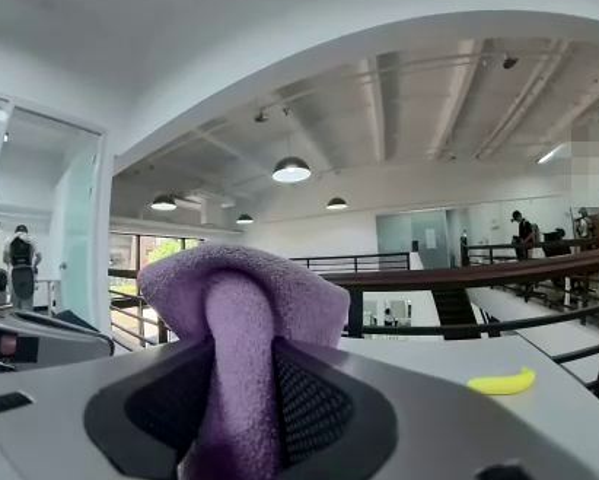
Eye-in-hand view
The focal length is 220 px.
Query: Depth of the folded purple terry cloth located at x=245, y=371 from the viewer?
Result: It's roughly 92 mm from the lens.
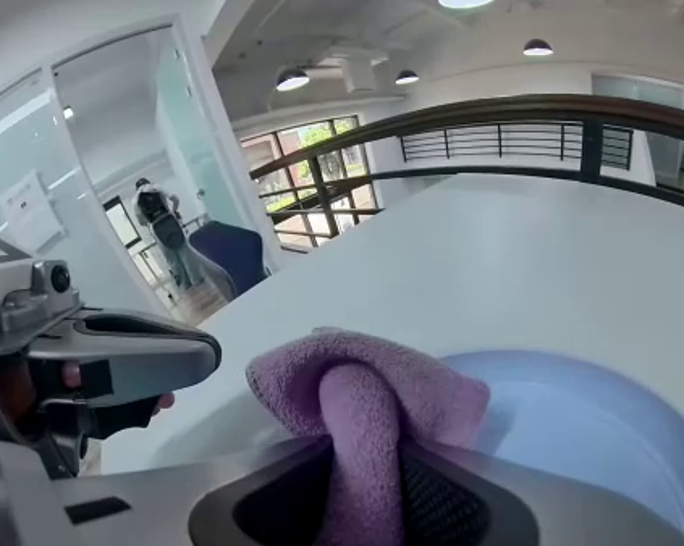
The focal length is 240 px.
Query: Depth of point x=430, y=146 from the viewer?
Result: It's roughly 6735 mm from the lens.
